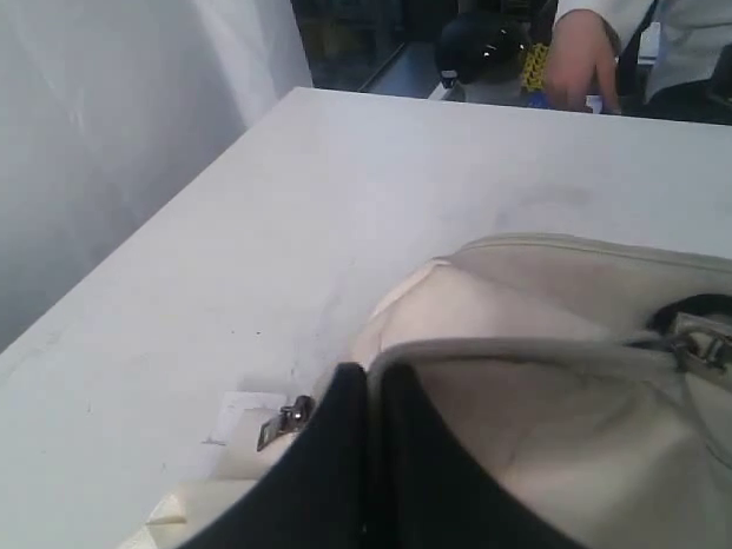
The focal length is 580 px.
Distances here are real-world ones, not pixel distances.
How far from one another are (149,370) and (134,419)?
0.148 feet

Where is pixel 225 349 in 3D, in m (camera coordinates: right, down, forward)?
(-0.113, 0.060, 0.470)

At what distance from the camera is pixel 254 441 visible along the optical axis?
1.290ft

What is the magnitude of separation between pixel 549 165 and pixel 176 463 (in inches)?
16.53

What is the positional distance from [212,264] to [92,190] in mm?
172

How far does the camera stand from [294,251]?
0.545 metres

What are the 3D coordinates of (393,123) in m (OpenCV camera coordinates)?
(0.032, -0.181, 0.687)

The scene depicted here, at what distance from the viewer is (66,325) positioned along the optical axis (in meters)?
0.532

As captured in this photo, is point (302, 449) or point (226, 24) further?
point (226, 24)

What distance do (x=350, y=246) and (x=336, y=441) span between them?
0.449 meters

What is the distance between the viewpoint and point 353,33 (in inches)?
101.02

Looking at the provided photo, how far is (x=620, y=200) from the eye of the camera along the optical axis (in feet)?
1.669

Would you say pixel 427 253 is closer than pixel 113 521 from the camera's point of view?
No

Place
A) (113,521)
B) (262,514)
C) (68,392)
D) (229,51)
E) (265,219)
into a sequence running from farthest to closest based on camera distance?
1. (229,51)
2. (265,219)
3. (68,392)
4. (113,521)
5. (262,514)

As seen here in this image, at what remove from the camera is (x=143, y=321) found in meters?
0.515

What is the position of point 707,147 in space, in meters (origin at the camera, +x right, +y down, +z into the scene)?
(0.317, -0.118, 0.539)

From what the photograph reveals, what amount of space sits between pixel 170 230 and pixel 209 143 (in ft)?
0.580

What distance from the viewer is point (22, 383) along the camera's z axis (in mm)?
489

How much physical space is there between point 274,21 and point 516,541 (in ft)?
2.665

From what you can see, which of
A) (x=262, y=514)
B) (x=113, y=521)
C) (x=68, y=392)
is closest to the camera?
(x=262, y=514)

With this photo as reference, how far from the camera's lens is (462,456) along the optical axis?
0.274ft

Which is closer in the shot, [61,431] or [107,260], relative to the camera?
[61,431]

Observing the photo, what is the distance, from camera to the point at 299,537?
0.209ft
